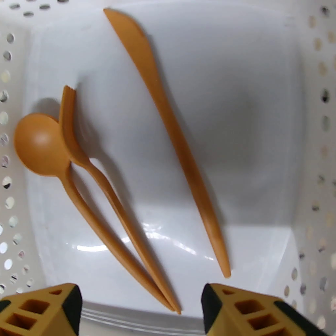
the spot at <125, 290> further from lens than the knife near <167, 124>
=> Yes
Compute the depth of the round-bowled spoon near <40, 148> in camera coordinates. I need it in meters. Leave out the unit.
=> 0.123
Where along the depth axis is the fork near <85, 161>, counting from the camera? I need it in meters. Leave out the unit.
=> 0.124
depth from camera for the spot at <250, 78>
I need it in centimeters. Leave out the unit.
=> 11.2
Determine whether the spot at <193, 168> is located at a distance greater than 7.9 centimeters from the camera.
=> Yes
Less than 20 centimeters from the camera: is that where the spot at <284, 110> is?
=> Yes
